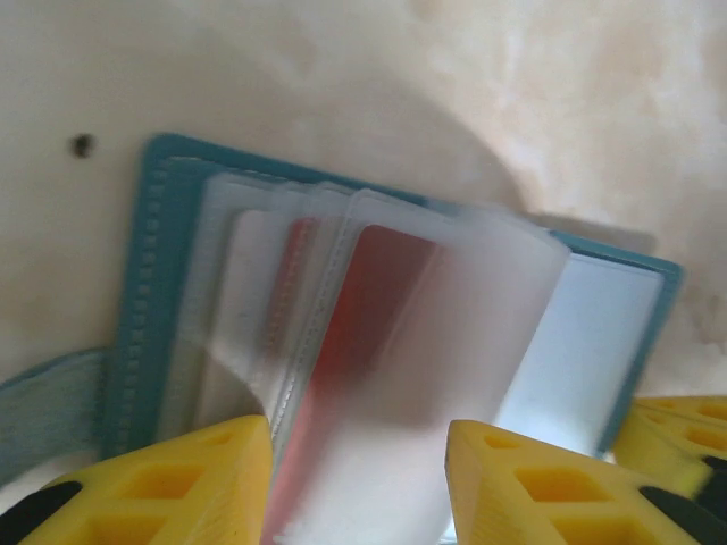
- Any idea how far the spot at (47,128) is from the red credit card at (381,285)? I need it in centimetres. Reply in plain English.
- My estimate is 6.7 centimeters.
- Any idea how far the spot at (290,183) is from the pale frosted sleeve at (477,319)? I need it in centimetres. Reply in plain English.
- My estimate is 5.7 centimeters.
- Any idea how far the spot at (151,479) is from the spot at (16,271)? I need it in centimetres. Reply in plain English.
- My estimate is 4.1 centimeters.
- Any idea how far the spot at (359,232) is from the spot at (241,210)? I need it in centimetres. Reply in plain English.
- My estimate is 2.5 centimeters.
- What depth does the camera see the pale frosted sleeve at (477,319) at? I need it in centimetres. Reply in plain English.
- 11.1 centimeters, roughly.
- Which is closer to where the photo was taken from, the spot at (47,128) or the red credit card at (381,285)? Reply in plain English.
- The spot at (47,128) is the nearer one.
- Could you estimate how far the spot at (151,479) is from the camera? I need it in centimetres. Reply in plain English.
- Approximately 7.1 centimeters.
